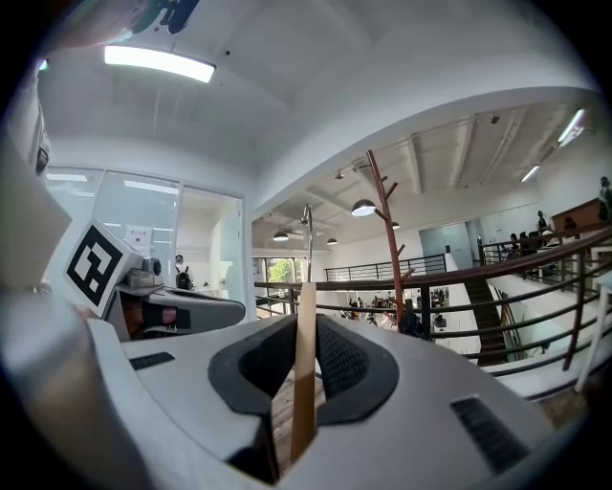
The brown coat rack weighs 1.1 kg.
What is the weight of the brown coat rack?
1.1 kg
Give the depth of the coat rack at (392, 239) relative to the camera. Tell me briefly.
Maybe 0.63 m.
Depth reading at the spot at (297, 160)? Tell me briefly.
1.68 m from the camera.
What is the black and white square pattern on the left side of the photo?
It is a fiducial marker, the kind a camera can use for tracking.
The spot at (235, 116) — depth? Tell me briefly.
The spot at (235, 116) sits about 1.99 m away.
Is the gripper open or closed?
Partly closed, around a thin wooden piece.
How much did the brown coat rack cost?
I can't tell its price from the photo.
